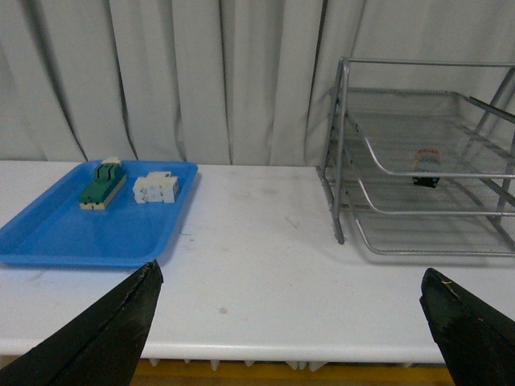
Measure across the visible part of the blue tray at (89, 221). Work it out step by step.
True span: about 26.9 cm
Opposite edges: (20, 212), (180, 215)
Span in the image = sqrt((180 - 20)^2 + (215 - 212)^2) = 160 px
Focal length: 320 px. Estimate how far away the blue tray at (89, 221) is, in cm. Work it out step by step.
Distance = focal length * true span / span in the image = 320 * 26.9 / 160 = 53.8 cm
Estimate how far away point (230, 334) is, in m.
0.371
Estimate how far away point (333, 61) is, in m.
0.612
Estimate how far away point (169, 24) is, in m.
0.584
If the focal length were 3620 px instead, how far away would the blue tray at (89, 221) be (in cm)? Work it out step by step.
Distance = focal length * true span / span in the image = 3620 * 26.9 / 160 = 608.6 cm
